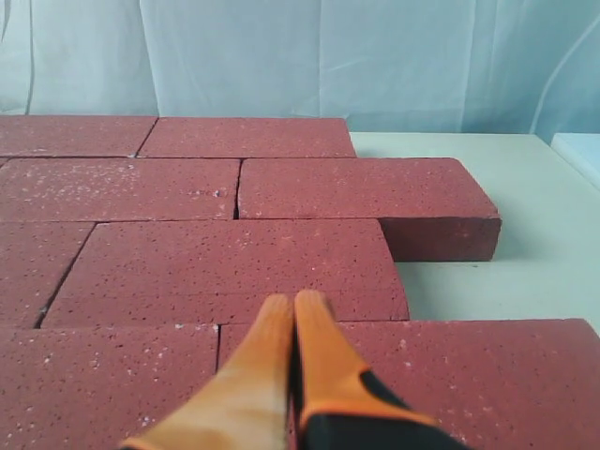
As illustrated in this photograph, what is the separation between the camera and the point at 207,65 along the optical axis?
2.187 ft

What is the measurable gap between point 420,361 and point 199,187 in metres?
0.26

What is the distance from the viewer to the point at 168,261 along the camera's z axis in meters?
0.34

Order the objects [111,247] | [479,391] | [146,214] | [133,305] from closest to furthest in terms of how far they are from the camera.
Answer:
[479,391] → [133,305] → [111,247] → [146,214]

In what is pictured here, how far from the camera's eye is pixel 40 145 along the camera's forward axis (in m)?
0.51

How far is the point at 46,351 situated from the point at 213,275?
11.1cm

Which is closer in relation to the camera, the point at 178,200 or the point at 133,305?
the point at 133,305

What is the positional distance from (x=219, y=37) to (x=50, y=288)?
0.44 meters

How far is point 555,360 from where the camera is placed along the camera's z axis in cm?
27.9

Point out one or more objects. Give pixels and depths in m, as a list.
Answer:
- red bricks [225,267]: 0.341 m

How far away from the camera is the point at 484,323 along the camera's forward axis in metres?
0.30

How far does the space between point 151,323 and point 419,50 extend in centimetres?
53.2

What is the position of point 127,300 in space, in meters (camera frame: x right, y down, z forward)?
(-0.114, 0.064, 0.310)

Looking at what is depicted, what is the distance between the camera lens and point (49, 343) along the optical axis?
27.8 cm

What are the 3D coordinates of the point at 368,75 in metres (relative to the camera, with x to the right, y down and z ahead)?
(0.102, -0.188, 0.670)

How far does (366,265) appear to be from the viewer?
1.137 feet

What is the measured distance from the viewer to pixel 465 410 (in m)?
0.25

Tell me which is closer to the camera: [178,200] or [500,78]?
[178,200]
